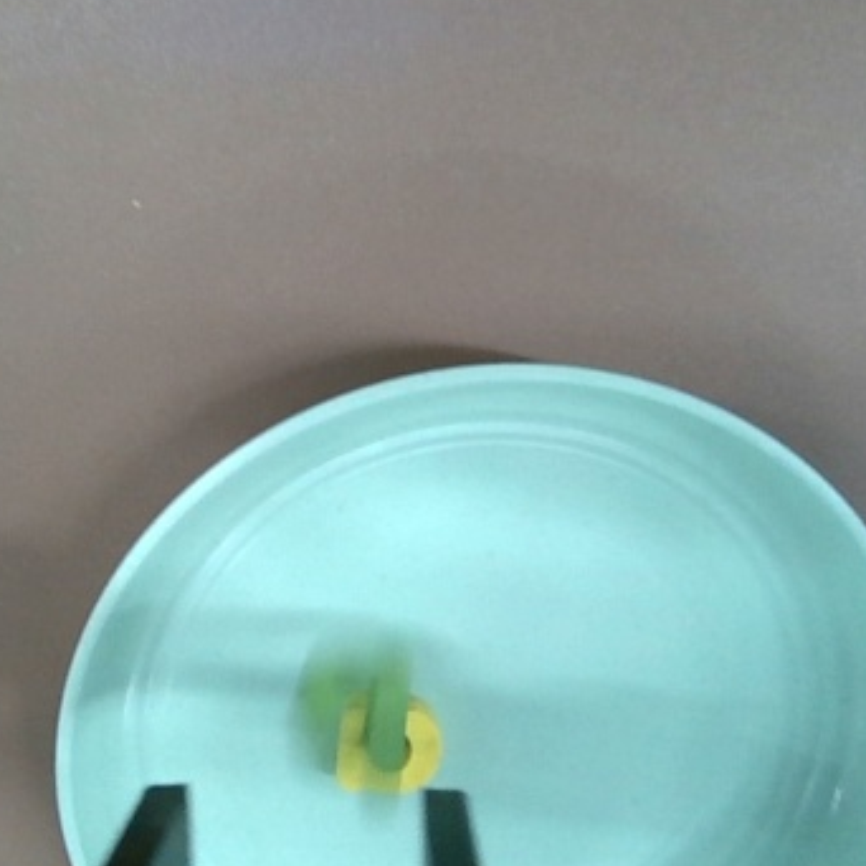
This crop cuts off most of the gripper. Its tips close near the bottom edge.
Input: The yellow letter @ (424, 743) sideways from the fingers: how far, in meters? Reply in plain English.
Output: To line the gripper up with the yellow letter @ (424, 743), it needs to move 0.024 meters to the right.
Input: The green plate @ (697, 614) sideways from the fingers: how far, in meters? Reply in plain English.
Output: To line the gripper up with the green plate @ (697, 614), it needs to move 0.088 meters to the right.
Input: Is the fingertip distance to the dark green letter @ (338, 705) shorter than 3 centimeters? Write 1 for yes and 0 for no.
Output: 0
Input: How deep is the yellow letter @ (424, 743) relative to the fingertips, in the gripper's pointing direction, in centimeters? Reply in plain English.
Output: Along where the gripper points, the separation between its tips and the yellow letter @ (424, 743) is 6.9 centimeters.
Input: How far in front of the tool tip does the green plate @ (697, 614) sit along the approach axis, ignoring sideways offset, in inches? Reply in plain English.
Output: Counting only the direction the gripper points, the green plate @ (697, 614) is ahead of the jaw tips by 2.8 inches.
